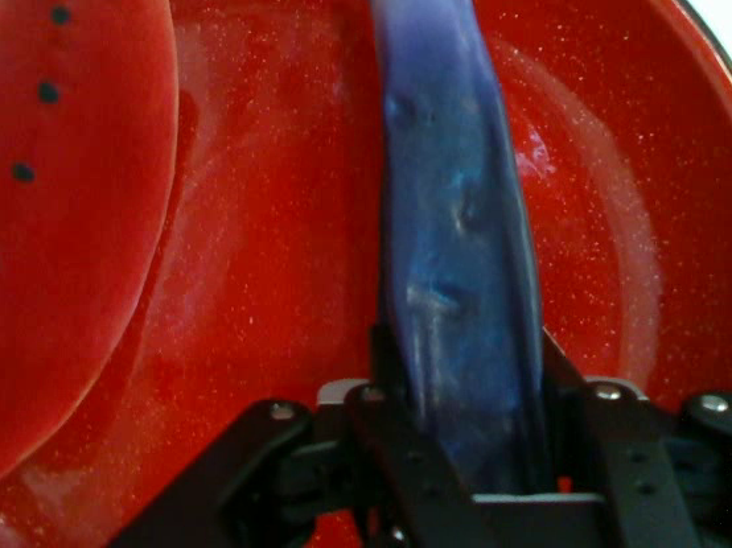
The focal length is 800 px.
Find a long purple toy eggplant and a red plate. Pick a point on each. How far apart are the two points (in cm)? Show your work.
Long purple toy eggplant: at (460, 277), depth ≈ 16.0 cm
Red plate: at (256, 309), depth ≈ 21.8 cm
Offset in the image plane ≈ 4.6 cm
Depth offset = 21.8 - 16.0 = 5.8 cm
Total distance = sqrt(offset in the image plane^2 + depth offset^2) = sqrt(4.6^2 + 5.8^2) = 7.4 cm
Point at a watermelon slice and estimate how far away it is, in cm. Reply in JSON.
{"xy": [35, 139], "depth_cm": 16.8}
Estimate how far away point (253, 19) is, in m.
0.238
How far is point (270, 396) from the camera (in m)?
0.212
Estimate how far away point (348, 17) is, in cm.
23.8
